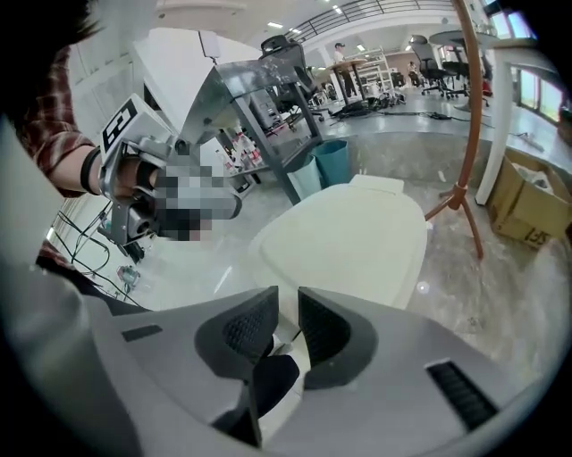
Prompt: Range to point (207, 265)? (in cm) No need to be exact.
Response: 100 centimetres.

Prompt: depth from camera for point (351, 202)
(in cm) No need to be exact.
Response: 21 centimetres.

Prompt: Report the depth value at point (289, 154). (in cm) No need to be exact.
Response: 70 centimetres.

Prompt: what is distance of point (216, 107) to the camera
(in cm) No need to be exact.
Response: 42 centimetres.

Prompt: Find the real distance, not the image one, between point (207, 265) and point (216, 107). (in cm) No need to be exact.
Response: 109 centimetres.

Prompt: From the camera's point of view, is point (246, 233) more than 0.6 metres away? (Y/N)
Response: Y.

